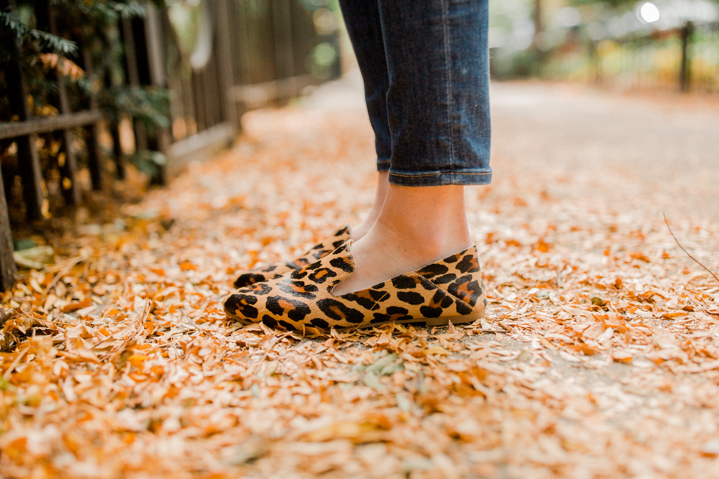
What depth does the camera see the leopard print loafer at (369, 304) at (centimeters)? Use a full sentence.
The distance between the lens and the leopard print loafer at (369, 304) is 63.5 cm.
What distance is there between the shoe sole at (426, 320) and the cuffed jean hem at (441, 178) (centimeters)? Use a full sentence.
Measured point to point, the shoe sole at (426, 320) and the cuffed jean hem at (441, 178) are 15.1 cm apart.
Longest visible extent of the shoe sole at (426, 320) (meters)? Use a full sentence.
At full length, the shoe sole at (426, 320) measures close to 0.257 m.
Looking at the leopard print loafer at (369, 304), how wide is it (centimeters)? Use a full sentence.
The leopard print loafer at (369, 304) is roughly 8.5 cm across.
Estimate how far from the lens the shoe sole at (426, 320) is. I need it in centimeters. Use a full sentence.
The distance from the camera to the shoe sole at (426, 320) is 64.7 cm.
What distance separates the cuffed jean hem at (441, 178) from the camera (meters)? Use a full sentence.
From the viewpoint of this photo, the cuffed jean hem at (441, 178) is 0.584 m away.
